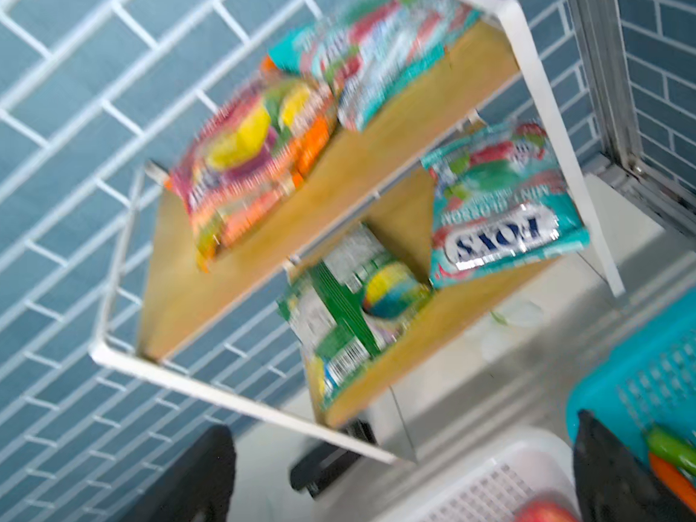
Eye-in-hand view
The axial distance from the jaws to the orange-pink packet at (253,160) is 0.188m.
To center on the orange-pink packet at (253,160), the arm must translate left.
